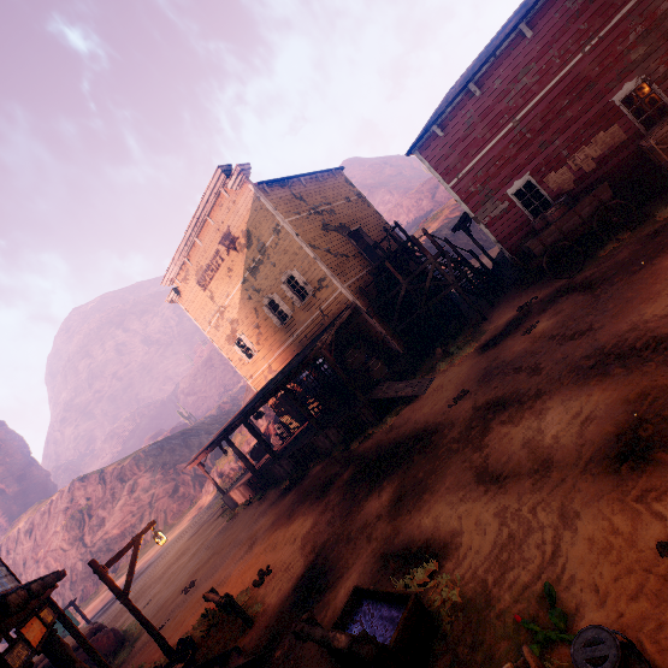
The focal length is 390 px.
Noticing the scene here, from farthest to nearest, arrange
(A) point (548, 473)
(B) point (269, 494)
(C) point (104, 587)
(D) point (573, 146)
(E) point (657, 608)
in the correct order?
(C) point (104, 587)
(B) point (269, 494)
(D) point (573, 146)
(A) point (548, 473)
(E) point (657, 608)

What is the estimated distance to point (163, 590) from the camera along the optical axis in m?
19.3

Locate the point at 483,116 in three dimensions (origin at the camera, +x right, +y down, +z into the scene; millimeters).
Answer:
(5391, -7878, 13213)

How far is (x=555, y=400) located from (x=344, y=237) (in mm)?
14540

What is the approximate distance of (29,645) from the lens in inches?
201

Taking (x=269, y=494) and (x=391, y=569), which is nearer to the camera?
(x=391, y=569)

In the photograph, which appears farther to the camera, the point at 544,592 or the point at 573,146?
the point at 573,146

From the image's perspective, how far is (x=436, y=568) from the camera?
223 inches

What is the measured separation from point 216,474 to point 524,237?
36.0m

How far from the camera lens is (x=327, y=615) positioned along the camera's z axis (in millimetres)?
6903

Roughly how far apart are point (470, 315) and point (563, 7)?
11657 mm

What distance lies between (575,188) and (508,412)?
9642 millimetres

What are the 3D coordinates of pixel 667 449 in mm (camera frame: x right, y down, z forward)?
(3826, 1315, 4294)

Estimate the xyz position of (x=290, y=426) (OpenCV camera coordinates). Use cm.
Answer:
(-255, 550, 2371)

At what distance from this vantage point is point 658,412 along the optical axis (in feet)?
15.8

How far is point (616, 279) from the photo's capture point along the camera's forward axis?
29.4ft

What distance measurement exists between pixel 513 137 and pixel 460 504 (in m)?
12.6

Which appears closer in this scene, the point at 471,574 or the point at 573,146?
the point at 471,574

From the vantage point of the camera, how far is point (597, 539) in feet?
13.4

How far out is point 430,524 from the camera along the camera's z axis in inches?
266

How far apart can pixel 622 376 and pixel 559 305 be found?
5.16 m

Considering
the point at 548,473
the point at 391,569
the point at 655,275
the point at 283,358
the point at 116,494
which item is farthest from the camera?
the point at 116,494

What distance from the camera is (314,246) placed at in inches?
696
